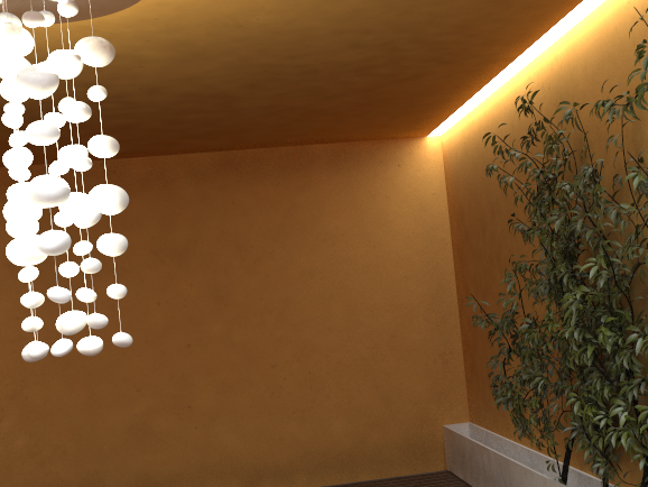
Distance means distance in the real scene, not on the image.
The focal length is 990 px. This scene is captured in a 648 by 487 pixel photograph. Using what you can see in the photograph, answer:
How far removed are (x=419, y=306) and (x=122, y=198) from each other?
518 centimetres

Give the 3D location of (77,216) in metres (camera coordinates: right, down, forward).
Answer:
(-0.92, -0.10, 3.82)

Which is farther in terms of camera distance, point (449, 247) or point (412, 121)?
point (449, 247)

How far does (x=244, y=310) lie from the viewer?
8704 millimetres

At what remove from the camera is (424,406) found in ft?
28.9

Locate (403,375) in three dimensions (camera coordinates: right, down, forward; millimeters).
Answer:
(705, 1174, 8800)

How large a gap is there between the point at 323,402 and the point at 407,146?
2.40 m

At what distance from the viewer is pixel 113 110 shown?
672 centimetres

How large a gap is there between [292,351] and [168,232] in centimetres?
148

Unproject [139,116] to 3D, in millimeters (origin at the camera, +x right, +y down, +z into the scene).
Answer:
(-1263, -873, 6978)

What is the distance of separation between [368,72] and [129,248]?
327 centimetres

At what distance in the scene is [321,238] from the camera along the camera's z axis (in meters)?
8.81

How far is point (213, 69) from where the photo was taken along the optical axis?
5.83 metres

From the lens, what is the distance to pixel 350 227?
8.85 metres

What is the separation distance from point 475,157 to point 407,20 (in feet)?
9.31

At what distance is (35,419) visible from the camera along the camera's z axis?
8462 millimetres

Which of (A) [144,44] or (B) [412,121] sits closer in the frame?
(A) [144,44]

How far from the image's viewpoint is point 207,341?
341 inches

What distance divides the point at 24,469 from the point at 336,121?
390cm

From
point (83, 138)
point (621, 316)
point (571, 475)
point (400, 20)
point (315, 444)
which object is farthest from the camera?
point (315, 444)

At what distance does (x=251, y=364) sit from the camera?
8672 mm

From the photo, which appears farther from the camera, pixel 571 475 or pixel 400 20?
pixel 571 475

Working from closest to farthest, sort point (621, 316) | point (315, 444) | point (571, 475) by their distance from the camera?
point (621, 316) < point (571, 475) < point (315, 444)
